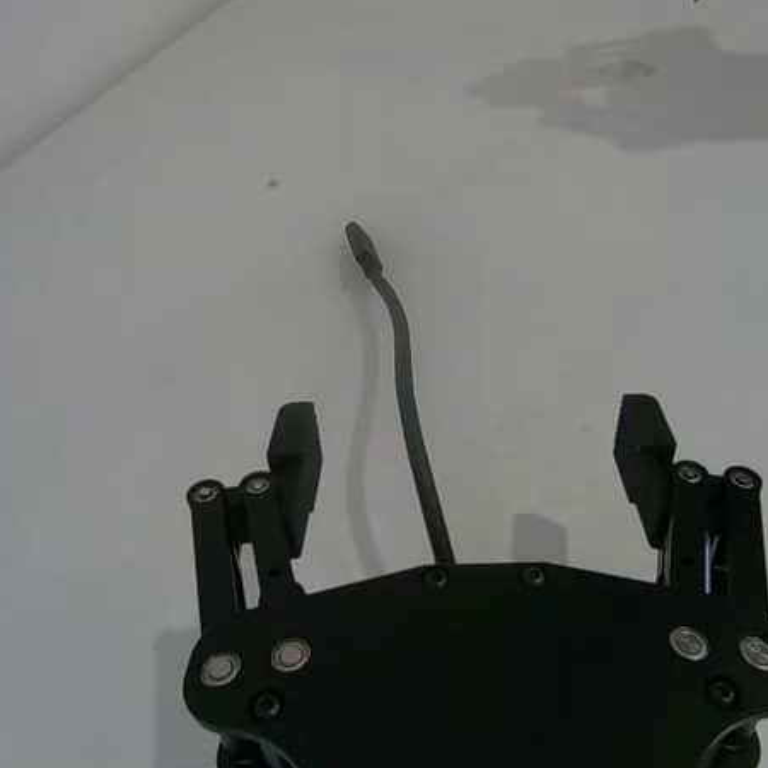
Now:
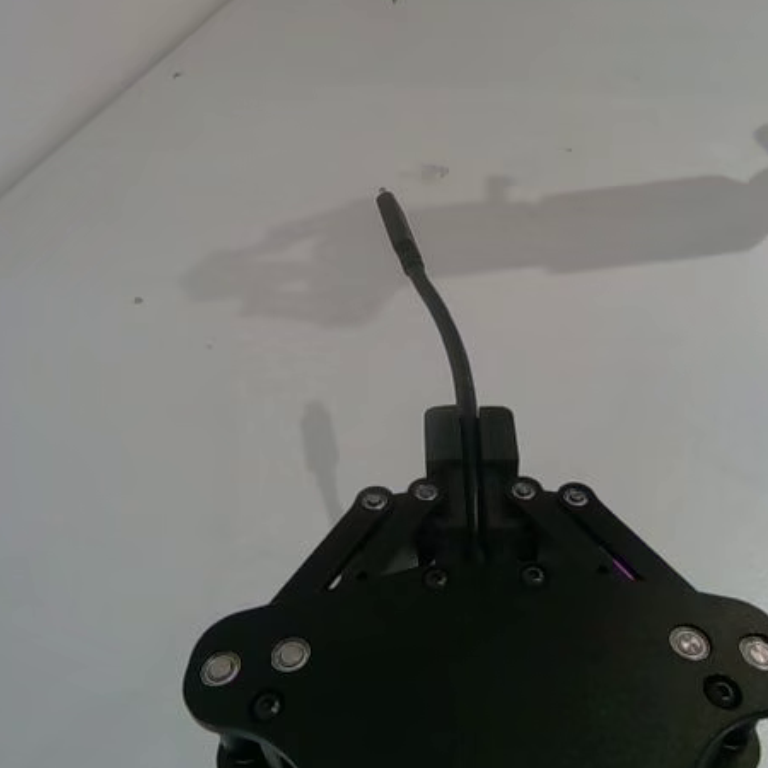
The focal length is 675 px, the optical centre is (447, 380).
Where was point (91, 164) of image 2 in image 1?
[256, 35]
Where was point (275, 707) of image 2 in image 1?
on the gripper
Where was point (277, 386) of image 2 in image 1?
[425, 296]
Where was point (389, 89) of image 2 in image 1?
out of view
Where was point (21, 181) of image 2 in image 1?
[186, 49]
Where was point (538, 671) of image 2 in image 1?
on the gripper
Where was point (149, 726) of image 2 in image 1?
hidden
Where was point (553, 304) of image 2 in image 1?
out of view
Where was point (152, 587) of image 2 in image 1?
hidden
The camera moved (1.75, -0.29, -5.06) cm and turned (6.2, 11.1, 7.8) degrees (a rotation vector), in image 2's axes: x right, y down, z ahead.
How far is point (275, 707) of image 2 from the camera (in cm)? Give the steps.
Same point in image 1: it moves with the camera, so can't triangulate
Depth by eye ≈ 10.0 cm
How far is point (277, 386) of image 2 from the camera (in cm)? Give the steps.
Same point in image 1: (425, 296)
Lens distortion: small
Without the rotation = (425, 296) rotated by (-6.2, -11.1, -7.8) degrees = (286, 381)
Parallax in x = 286 - 277 = 9 px, too small to triangulate
Depth by eye ≈ 35.1 cm
